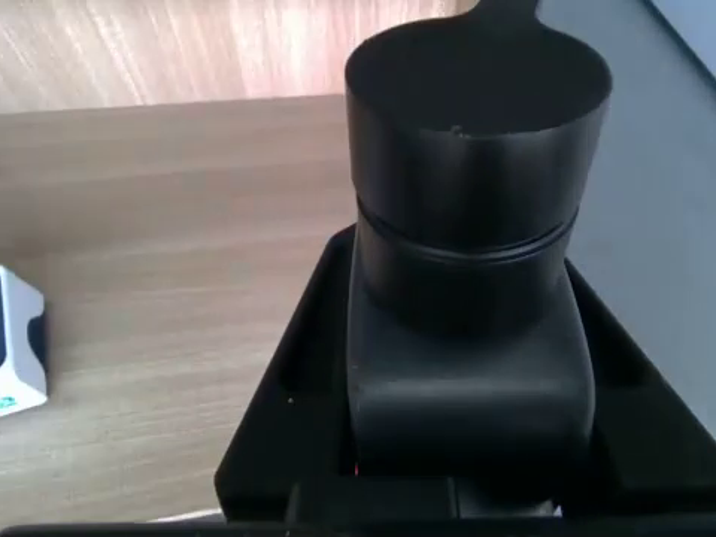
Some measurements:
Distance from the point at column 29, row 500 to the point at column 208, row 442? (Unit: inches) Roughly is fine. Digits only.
6
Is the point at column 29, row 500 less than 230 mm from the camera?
no
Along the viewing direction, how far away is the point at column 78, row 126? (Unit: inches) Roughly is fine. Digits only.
24
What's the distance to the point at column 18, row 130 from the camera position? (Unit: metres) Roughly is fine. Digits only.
0.60
